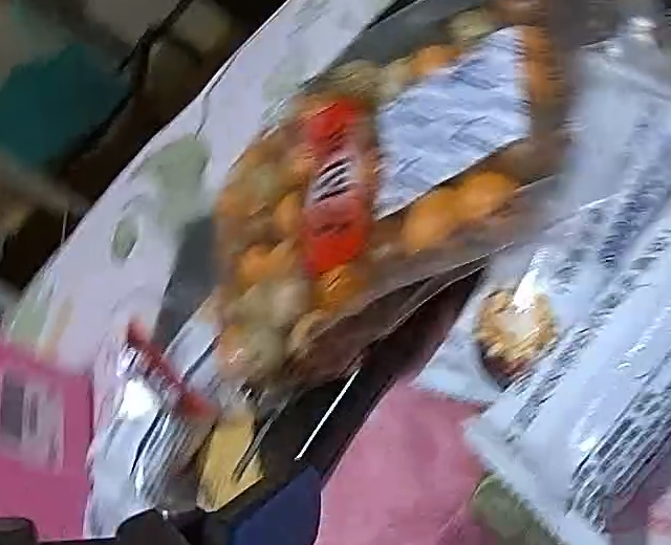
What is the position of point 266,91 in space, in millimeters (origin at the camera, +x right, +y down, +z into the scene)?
(-37, -91, 392)

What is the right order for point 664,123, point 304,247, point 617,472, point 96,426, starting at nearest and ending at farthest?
1. point 617,472
2. point 664,123
3. point 304,247
4. point 96,426

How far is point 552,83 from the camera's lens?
0.579ft

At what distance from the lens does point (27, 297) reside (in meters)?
0.57

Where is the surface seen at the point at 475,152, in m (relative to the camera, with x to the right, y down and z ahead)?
(0.033, -0.029, 0.182)

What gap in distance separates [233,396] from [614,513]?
0.14 metres

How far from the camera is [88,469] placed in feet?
1.20

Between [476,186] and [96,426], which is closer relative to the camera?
[476,186]

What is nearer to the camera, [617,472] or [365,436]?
[617,472]

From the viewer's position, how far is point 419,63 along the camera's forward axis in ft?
0.70

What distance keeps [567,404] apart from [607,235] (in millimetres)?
42

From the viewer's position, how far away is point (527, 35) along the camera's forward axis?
0.18 meters

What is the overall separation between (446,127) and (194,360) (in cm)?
13.1

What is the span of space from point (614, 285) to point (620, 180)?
0.03m

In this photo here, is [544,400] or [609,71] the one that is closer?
[544,400]

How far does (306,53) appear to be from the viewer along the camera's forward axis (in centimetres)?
37.7

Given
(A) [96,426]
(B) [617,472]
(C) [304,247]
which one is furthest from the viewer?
(A) [96,426]

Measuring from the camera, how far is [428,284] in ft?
0.66

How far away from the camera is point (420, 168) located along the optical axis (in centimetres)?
19.5

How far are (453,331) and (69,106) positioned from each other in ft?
4.93

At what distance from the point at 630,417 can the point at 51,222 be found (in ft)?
5.12

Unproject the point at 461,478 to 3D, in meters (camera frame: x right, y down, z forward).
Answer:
(0.031, 0.052, 0.192)

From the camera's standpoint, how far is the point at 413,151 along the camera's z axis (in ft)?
0.66
